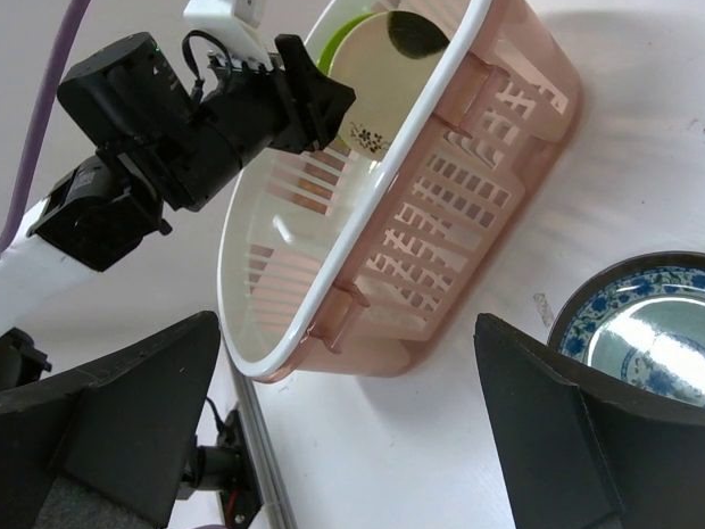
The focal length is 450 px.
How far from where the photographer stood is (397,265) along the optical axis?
0.351m

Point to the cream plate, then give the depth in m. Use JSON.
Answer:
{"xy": [381, 97], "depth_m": 0.477}

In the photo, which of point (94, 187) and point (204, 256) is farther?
point (204, 256)

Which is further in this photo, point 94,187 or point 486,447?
point 486,447

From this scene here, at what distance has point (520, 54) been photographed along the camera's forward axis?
308 mm

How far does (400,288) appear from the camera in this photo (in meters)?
0.366

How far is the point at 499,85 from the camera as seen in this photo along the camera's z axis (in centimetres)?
27.5

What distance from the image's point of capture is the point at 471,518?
350 millimetres

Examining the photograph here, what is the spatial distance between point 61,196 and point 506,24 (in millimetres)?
342

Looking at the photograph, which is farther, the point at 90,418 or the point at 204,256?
the point at 204,256

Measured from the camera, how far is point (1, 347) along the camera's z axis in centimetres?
44.3

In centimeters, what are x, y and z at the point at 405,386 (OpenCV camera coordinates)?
(5.4, 12.5, 45.6)

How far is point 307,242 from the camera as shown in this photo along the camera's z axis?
578 millimetres

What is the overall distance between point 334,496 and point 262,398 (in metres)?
0.250

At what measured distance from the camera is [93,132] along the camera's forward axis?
301 millimetres

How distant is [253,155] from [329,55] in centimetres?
18.5

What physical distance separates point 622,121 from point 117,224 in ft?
1.305

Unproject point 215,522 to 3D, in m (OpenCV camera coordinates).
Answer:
(-0.213, 0.401, 0.691)

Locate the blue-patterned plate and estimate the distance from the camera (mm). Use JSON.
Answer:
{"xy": [648, 323], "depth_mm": 287}
